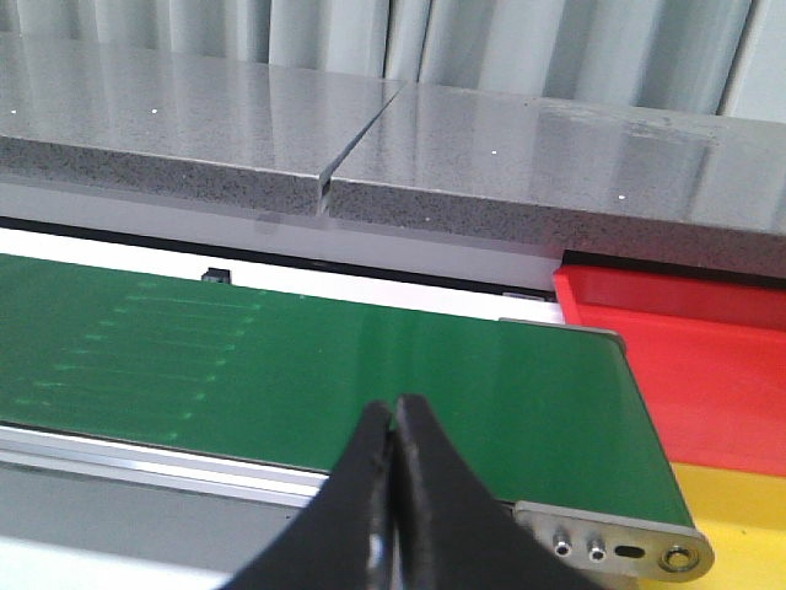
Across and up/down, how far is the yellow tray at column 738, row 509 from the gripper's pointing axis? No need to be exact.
right: 19 cm and down: 17 cm

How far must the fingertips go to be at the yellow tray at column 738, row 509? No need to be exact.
31 cm

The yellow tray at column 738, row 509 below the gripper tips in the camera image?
yes

